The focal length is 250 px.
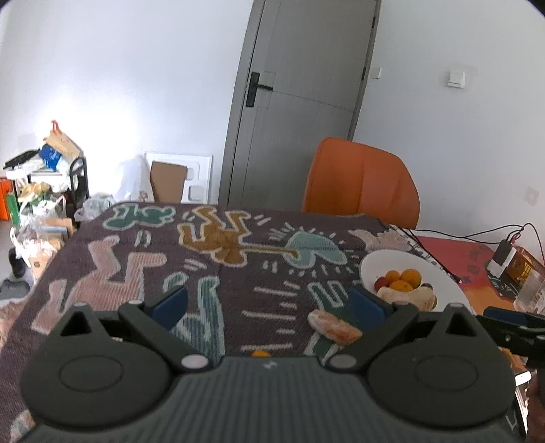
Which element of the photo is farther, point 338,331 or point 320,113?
point 320,113

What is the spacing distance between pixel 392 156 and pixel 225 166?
3.669 feet

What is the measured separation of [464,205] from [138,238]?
3.747ft

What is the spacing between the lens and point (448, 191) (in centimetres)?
92.4

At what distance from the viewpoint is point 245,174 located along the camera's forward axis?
1.719 metres

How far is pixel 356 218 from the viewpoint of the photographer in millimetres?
605

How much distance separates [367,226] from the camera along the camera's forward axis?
56.7 cm

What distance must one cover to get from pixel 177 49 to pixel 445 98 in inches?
60.85

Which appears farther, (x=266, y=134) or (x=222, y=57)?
(x=266, y=134)

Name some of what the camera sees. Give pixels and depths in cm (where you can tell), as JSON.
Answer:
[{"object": "plate", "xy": [443, 283], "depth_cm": 35.7}, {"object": "small orange fruit", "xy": [261, 353]}, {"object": "orange chair", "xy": [361, 184], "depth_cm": 84.9}, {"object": "charger", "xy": [502, 257]}]

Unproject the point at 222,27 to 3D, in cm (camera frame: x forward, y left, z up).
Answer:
(120.0, 29.0, 125.2)

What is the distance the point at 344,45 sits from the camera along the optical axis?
1.370 meters

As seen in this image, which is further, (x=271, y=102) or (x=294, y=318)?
(x=271, y=102)

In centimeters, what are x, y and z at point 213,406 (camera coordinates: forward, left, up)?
(4.3, 1.2, -3.8)

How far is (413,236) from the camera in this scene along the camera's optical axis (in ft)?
1.861

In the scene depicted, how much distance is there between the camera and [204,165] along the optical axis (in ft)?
5.289

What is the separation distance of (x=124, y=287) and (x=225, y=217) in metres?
0.244

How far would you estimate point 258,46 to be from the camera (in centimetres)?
130.1
